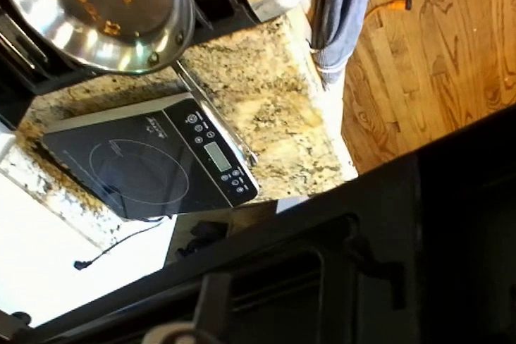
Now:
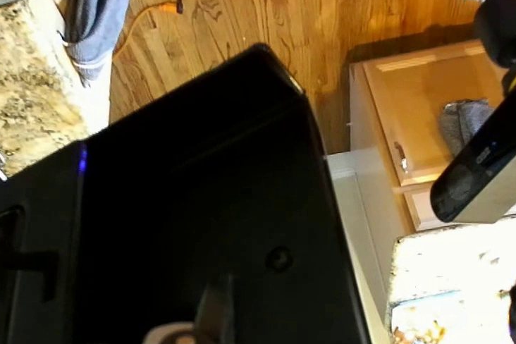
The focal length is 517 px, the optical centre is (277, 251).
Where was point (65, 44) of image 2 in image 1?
[312, 51]
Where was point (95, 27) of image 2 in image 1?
[339, 33]
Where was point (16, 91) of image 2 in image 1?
[269, 98]
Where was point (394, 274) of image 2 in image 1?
out of view
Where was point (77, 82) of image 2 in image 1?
[320, 86]
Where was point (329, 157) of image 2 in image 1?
out of view
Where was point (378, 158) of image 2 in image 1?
out of view
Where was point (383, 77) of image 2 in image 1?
out of view
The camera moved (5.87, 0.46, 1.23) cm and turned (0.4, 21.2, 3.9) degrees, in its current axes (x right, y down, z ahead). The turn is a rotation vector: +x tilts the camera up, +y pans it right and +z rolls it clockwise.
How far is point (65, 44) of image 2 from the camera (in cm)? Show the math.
In image 1: (312, 51)
Lens distortion: small
Without the rotation = (312, 51) rotated by (-0.4, -21.2, -3.9) degrees = (101, 50)
Disparity in x = 101 − 65 = 36 px
Pixels from centre = 101 − 277 = -176 px
Depth = (focal length × move right − pixels from centre × move ahead) ÷ disparity = (517 × 5.87 − (-176) × 1.23) ÷ 36 = (3034.79 − (-216.48)) ÷ 36 = 3251.27 ÷ 36 = 90.3 cm
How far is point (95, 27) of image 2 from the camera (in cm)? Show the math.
In image 1: (339, 33)
Lens distortion: small
Without the rotation = (339, 33) rotated by (-0.4, -21.2, -3.9) degrees = (129, 34)
Disparity in x = 129 − 95 = 34 px
Pixels from centre = 129 − 277 = -148 px
Depth = (focal length × move right − pixels from centre × move ahead) ÷ disparity = (517 × 5.87 − (-148) × 1.23) ÷ 34 = (3034.79 − (-182.04)) ÷ 34 = 3216.83 ÷ 34 = 94.6 cm
